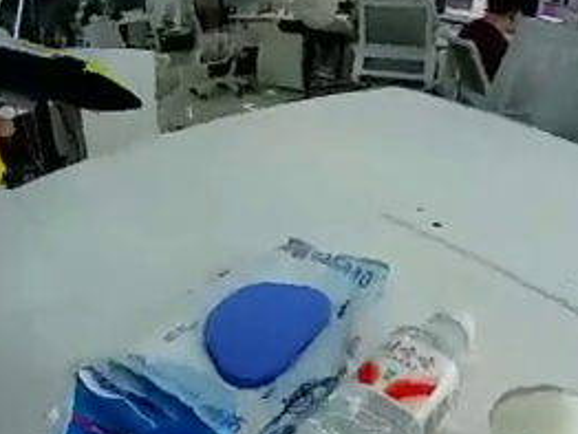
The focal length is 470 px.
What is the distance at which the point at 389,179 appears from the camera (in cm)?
61.4

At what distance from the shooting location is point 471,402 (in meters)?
0.28

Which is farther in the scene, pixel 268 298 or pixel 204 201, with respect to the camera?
pixel 204 201

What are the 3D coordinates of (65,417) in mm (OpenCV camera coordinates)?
(-142, 114, 245)

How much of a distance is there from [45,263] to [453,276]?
1.364 ft

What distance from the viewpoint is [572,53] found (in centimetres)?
94.5

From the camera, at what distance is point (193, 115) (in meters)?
3.58

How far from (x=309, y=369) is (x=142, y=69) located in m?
2.11

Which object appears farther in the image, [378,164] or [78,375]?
[378,164]

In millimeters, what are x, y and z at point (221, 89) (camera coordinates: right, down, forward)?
(-649, -1229, 4319)

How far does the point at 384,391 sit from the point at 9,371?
0.29 meters

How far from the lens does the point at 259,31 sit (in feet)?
14.17

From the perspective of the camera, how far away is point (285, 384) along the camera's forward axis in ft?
0.96

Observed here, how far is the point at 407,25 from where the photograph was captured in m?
2.60

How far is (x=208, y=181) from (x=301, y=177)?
121 mm

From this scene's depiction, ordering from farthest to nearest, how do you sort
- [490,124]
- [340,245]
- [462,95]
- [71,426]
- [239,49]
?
1. [239,49]
2. [462,95]
3. [490,124]
4. [340,245]
5. [71,426]

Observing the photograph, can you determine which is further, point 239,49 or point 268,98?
point 239,49

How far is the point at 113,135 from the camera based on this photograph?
2.14 meters

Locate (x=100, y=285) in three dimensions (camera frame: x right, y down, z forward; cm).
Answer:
(-17.7, 5.7, 41.0)

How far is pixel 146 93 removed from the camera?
2.17 m

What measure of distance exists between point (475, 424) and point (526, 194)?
1.400ft

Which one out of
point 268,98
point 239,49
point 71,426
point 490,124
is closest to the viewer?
point 71,426
